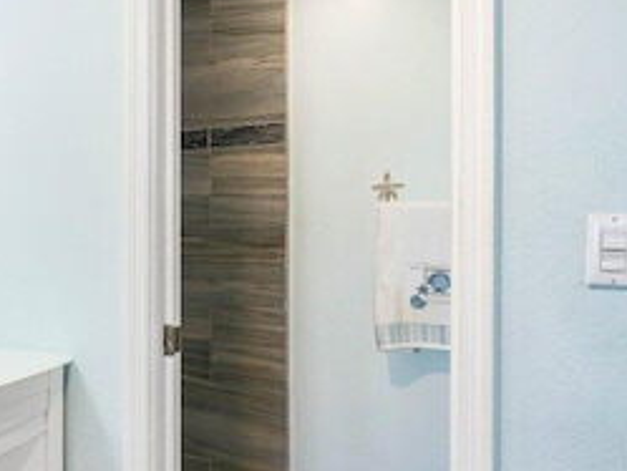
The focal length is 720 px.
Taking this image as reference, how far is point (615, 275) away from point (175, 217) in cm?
85

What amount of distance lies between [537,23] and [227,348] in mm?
1782

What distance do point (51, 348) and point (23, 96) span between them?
0.63m

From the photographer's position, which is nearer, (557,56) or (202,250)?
(557,56)

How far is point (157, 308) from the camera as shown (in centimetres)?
157

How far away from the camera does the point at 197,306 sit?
283 cm

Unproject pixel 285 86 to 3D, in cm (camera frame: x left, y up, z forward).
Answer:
(12, 53, 263)

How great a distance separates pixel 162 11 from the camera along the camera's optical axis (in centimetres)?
157

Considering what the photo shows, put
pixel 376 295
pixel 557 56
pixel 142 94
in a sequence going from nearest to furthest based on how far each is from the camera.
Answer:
pixel 557 56, pixel 142 94, pixel 376 295

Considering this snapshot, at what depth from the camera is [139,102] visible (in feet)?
5.06

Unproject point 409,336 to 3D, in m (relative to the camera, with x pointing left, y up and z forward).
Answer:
(-0.28, -0.32, 2.43)

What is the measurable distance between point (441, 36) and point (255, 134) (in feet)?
2.31

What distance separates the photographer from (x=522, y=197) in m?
1.33

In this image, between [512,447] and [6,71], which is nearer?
[512,447]

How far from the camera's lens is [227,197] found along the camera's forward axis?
2748 millimetres

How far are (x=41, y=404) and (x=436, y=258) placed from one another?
1.34m

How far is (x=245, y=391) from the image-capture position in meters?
2.72

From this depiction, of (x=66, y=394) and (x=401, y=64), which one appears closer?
(x=66, y=394)

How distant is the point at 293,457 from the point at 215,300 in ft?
2.09

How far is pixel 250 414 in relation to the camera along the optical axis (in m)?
2.71

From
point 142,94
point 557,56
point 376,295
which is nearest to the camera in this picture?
point 557,56

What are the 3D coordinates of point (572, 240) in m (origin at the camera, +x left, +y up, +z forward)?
(-0.40, -0.01, 1.31)

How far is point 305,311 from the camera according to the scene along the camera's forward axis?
2627mm
